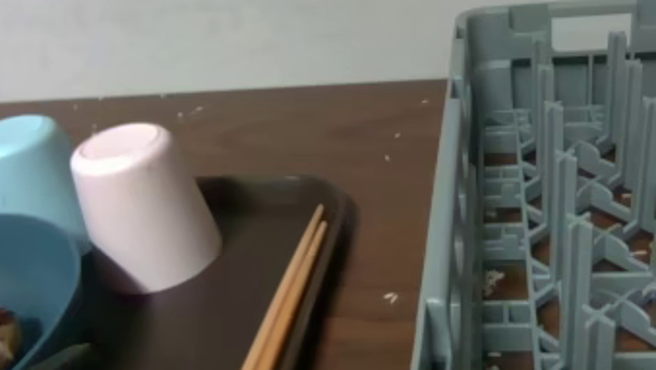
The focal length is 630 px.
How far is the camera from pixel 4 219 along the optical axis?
0.401m

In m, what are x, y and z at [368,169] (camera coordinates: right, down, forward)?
(0.032, -0.012, 0.479)

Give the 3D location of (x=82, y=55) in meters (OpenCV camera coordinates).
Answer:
(-0.244, -0.132, 0.678)

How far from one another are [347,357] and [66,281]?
0.162 meters

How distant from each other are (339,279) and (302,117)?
0.767 feet

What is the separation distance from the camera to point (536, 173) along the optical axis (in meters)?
0.416

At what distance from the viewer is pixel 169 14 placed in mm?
631

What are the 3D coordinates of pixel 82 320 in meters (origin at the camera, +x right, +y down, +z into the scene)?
(-0.120, 0.067, 0.337)

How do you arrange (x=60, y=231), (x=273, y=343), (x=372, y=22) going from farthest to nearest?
1. (x=372, y=22)
2. (x=60, y=231)
3. (x=273, y=343)

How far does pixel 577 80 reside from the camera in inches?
17.72

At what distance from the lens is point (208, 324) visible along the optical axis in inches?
14.43

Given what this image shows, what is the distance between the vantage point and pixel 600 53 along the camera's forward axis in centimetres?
43.6

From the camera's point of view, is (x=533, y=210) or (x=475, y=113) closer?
(x=533, y=210)

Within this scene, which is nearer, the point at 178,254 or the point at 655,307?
the point at 655,307

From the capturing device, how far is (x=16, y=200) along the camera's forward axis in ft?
1.360

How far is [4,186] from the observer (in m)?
0.411

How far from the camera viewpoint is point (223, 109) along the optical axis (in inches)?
24.56

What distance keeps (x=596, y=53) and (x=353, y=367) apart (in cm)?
28.9

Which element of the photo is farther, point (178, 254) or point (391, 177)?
point (391, 177)

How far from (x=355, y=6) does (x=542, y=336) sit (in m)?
0.386

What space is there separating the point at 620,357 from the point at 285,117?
0.388 meters

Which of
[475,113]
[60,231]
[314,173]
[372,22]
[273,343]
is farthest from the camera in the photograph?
[372,22]

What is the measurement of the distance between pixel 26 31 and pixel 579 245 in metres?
0.618
